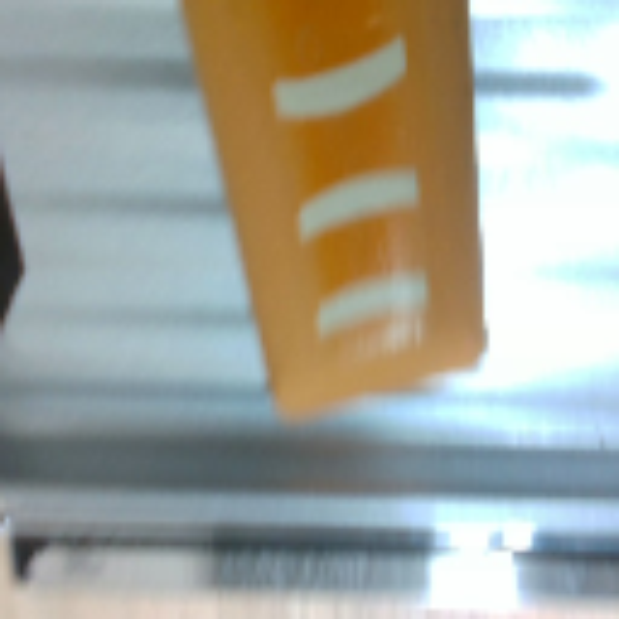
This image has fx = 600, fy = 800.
Range to point x=515, y=210?
Answer:
5.7 inches
Depth estimate for point x=171, y=94, please.
Answer:
5.3 inches
How far is point x=55, y=249 from where the picture was taken?
Answer:
5.9 inches
